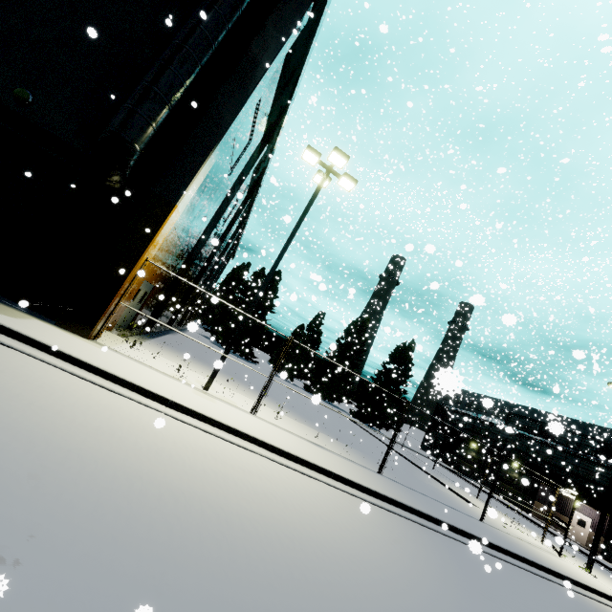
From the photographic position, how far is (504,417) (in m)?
71.6

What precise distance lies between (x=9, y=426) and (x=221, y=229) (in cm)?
2522

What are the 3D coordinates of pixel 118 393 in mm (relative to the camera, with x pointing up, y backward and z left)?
(-1995, -6977, 4284)

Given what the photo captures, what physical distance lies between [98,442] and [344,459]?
28.8 feet

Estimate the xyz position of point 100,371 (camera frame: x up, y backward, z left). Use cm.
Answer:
(-155, -724, 485)

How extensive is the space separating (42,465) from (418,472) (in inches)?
821

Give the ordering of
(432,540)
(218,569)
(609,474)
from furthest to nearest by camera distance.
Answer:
(609,474)
(432,540)
(218,569)

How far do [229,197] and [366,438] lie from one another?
20.3 m

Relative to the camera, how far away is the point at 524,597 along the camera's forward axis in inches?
303

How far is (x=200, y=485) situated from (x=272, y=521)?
4.34 ft

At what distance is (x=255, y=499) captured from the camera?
549 cm

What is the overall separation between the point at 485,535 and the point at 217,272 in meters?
45.4

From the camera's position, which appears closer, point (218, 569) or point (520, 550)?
point (218, 569)

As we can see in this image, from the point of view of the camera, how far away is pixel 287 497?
6.24 metres

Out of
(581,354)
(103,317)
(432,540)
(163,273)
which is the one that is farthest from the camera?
(163,273)

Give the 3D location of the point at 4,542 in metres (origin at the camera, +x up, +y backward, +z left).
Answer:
(-1.98, -2.56, 2.53)

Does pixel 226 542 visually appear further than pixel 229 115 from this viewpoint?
No

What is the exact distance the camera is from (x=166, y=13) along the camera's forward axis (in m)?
10.8

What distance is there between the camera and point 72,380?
254 inches

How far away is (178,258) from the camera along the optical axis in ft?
56.8

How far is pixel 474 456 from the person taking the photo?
1604 inches

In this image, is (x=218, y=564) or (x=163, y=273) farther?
(x=163, y=273)

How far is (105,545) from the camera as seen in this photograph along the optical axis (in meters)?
3.01
